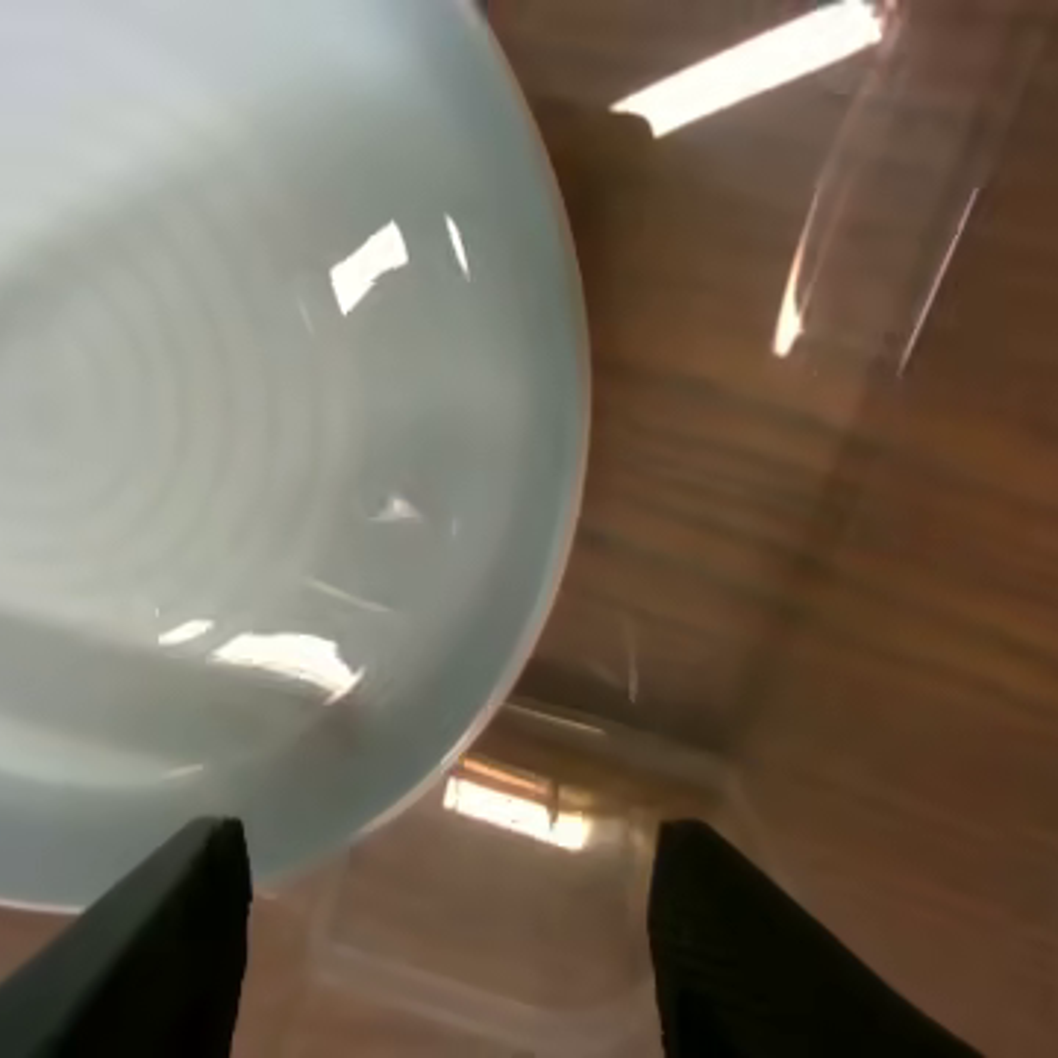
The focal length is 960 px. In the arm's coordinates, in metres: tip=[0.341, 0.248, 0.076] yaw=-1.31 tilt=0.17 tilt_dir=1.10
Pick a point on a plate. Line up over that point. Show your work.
Plate: at (45, 312)
Going straight down, the gripper lands at: (482, 627)
Gap right in the picture ≈ -0.072 m
Gap up in the picture ≈ 0.047 m
Picture right, in the arm's axes = (cos(yaw), sin(yaw)) = (cos(-1.31), sin(-1.31)) = (0.258, -0.966)
Picture up, in the arm's axes = (-sin(yaw), cos(yaw)) = (0.966, 0.258)
Move = gap right · picture right + gap up · picture up = -0.072 · (0.258, -0.966) + 0.047 · (0.966, 0.258) = (0.027, 0.082) m
Goal = tip + move = (0.341, 0.248) + (0.027, 0.082) = (0.368, 0.330) m
Length of the move = √(0.027² + 0.082²) = 0.086 m
Lined up already (within 0.02 m)? 0.086 ≥ 0.02, so no
